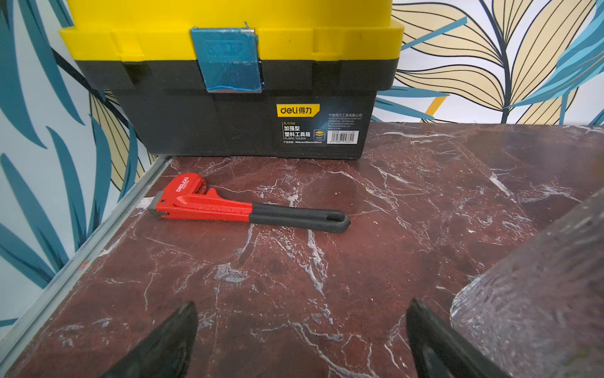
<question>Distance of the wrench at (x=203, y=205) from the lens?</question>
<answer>24.2 cm.</answer>
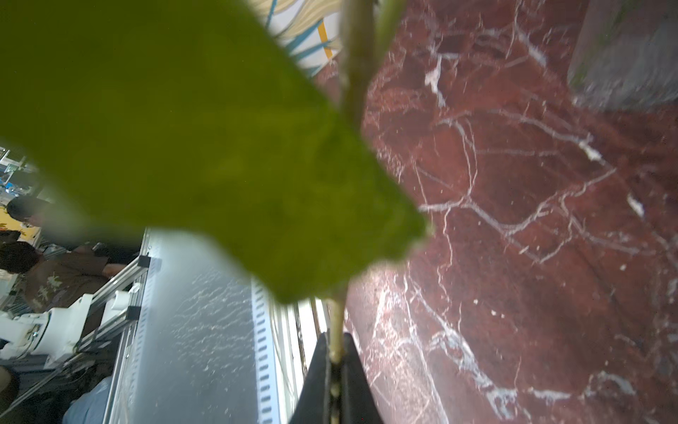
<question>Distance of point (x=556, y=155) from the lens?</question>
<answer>22.7 cm.</answer>
